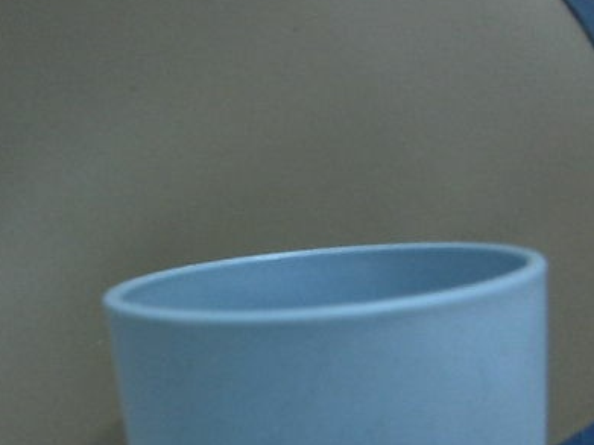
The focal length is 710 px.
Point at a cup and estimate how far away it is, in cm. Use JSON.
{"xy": [336, 409], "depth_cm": 10.4}
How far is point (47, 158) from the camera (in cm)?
20.0
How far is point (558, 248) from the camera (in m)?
0.21
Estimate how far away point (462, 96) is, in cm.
21.5
